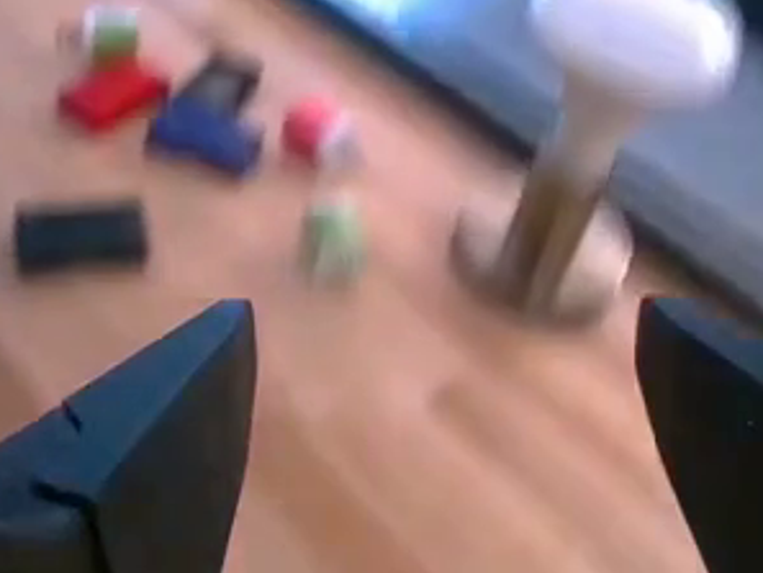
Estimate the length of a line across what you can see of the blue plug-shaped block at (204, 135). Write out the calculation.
Actual size: about 6.4 cm
Edge pixels: (155, 120), (258, 152)
Size in the image = sqrt((258 - 155)^2 + (152 - 120)^2) = 108 px
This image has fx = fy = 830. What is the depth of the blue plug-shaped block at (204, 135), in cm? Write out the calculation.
Distance = focal length * actual size / size in the image = 830 * 6.4 / 108 = 49.2 cm
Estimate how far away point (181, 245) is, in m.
0.442
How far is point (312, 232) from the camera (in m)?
0.435
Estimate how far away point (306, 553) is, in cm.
32.9
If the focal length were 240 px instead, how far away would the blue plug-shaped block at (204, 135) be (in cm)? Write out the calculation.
Distance = focal length * actual size / size in the image = 240 * 6.4 / 108 = 14.2 cm
